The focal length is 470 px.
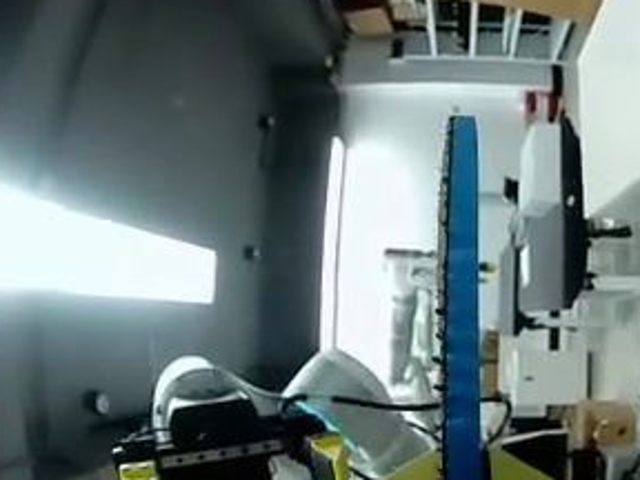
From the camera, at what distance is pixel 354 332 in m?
4.767

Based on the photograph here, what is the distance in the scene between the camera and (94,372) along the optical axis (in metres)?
2.672

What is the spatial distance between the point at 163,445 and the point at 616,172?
1.909 feet

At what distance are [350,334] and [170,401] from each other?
14.843ft

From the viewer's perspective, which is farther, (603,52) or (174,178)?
(174,178)

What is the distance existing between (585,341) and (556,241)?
2.394 meters

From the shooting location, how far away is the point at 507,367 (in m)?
3.688

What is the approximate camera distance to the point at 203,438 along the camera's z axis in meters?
0.293

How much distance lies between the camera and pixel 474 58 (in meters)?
4.656

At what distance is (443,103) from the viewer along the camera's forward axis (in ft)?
15.547

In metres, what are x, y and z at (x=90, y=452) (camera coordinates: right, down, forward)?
(-1.479, 1.164, 2.387)

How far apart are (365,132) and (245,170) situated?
1357 millimetres

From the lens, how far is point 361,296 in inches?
188.03

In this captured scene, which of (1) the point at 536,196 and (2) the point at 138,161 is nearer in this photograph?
(1) the point at 536,196

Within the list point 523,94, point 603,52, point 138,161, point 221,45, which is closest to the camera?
point 603,52

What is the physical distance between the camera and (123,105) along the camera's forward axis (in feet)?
9.624

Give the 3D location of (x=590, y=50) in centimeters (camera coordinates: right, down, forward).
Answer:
(40.9, -32.3, 62.6)
